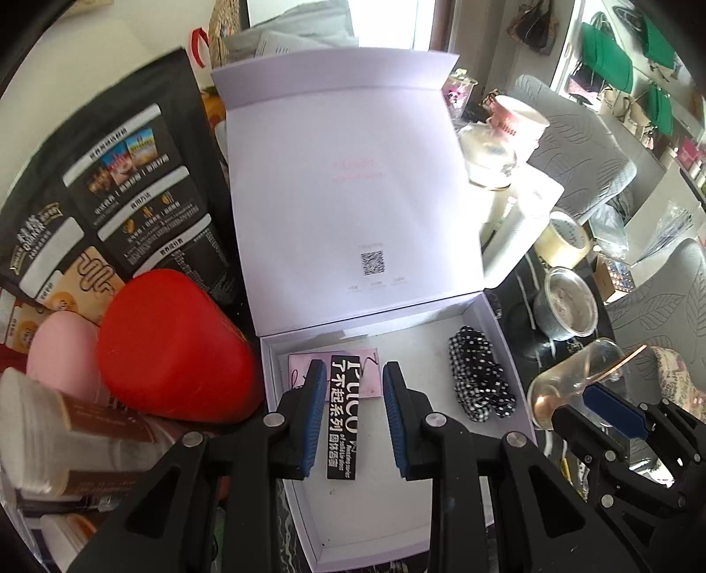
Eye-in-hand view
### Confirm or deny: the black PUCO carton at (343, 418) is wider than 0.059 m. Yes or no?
no

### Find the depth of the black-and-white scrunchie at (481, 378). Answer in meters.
Its depth is about 0.23 m.

